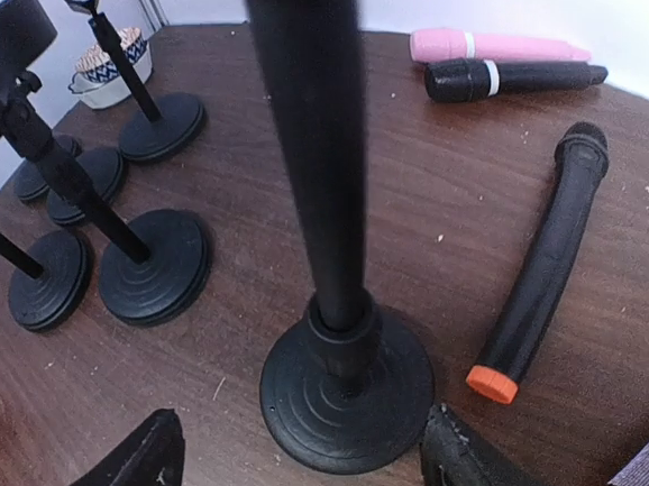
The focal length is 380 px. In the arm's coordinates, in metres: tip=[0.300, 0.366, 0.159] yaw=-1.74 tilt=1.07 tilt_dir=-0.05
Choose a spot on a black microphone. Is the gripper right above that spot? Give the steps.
Black microphone: pixel (542, 263)
Spot straight below the gripper: (349, 450)
Gap right in the picture ≈ 0.139 m
Gap up in the picture ≈ 0.097 m
Picture right, in the arm's axes = (cos(yaw), sin(yaw)) = (cos(-1.74), sin(-1.74)) = (-0.168, -0.986)
Picture up, in the arm's axes = (-sin(yaw), cos(yaw)) = (0.986, -0.168)
Move = gap right × picture right + gap up × picture up = 0.139 × (-0.168, -0.986) + 0.097 × (0.986, -0.168) = (0.072, -0.153) m
New position = tip + move = (0.300, 0.366) + (0.072, -0.153) = (0.372, 0.213) m
Length of the move = √(0.072² + (-0.153)²) = 0.169 m
Lined up (within 0.02 m)? 0.169 ≥ 0.02, so no
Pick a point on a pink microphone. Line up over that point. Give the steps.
Pink microphone: pixel (499, 45)
Spot straight below the gripper: (349, 450)
Gap right in the picture ≈ 0.212 m
Gap up in the picture ≈ 0.365 m
Picture right, in the arm's axes = (cos(yaw), sin(yaw)) = (cos(-1.74), sin(-1.74)) = (-0.168, -0.986)
Picture up, in the arm's axes = (-sin(yaw), cos(yaw)) = (0.986, -0.168)
Move = gap right × picture right + gap up × picture up = 0.212 × (-0.168, -0.986) + 0.365 × (0.986, -0.168) = (0.324, -0.270) m
New position = tip + move = (0.300, 0.366) + (0.324, -0.270) = (0.624, 0.096) m
Length of the move = √(0.324² + (-0.270)²) = 0.422 m
Lined up before moving (within 0.02 m)? 0.422 ≥ 0.02, so no
